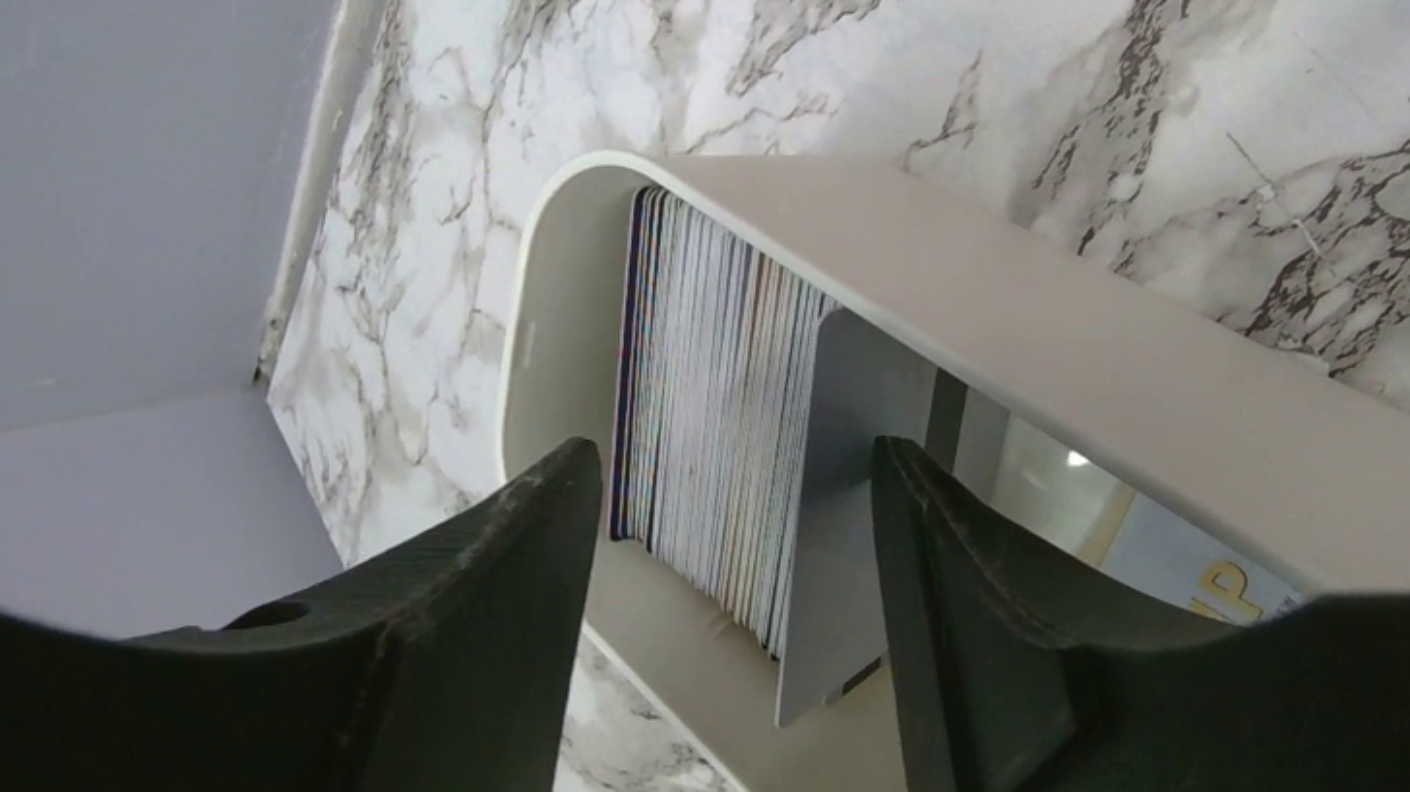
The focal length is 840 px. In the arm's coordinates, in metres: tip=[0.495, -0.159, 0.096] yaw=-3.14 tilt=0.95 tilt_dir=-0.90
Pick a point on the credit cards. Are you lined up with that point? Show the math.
Credit cards: pixel (704, 390)
Where the gripper would land, going straight down: (769, 446)
Gap right in the image ≈ -0.015 m
Gap up in the image ≈ 0.009 m
Image right, in the arm's axes = (cos(yaw), sin(yaw)) = (cos(-3.14), sin(-3.14)) = (-1.000, -0.002)
Image up, in the arm's axes = (-sin(yaw), cos(yaw)) = (0.002, -1.000)
Move = gap right · image right + gap up · image up = -0.015 · (-1.000, -0.002) + 0.009 · (0.002, -1.000) = (0.015, -0.009) m
Goal = tip + move = (0.495, -0.159) + (0.015, -0.009) = (0.510, -0.168) m
Length of the move = √(0.015² + (-0.009)²) = 0.017 m
Lined up (within 0.02 m)? 0.017 < 0.02, so yes
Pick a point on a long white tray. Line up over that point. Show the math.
Long white tray: pixel (1037, 306)
Where the gripper would land, going straight down: (769, 446)
Gap right in the image ≈ 0.045 m
Gap up in the image ≈ 0.028 m
Image right, in the arm's axes = (cos(yaw), sin(yaw)) = (cos(-3.14), sin(-3.14)) = (-1.000, -0.002)
Image up, in the arm's axes = (-sin(yaw), cos(yaw)) = (0.002, -1.000)
Move = gap right · image right + gap up · image up = 0.045 · (-1.000, -0.002) + 0.028 · (0.002, -1.000) = (-0.045, -0.028) m
Goal = tip + move = (0.495, -0.159) + (-0.045, -0.028) = (0.450, -0.187) m
Length of the move = √((-0.045)² + (-0.028)²) = 0.053 m
Lined up before moving (within 0.02 m)? 0.053 ≥ 0.02, so no
